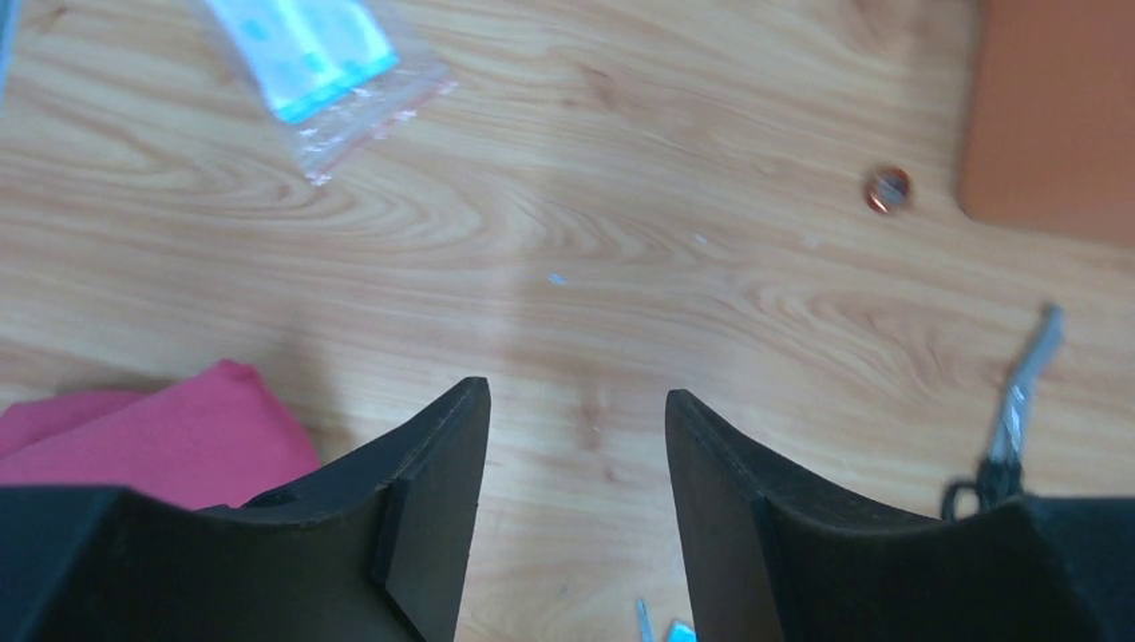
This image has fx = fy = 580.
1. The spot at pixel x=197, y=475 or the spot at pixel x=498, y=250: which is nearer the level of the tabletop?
spot at pixel x=498, y=250
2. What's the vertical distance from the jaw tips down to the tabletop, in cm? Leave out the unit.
16.5
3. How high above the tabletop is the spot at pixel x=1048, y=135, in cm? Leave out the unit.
6.2
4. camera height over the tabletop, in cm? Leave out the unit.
31.3
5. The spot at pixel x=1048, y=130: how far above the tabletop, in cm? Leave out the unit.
6.2
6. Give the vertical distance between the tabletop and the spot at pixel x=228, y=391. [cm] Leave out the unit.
5.9
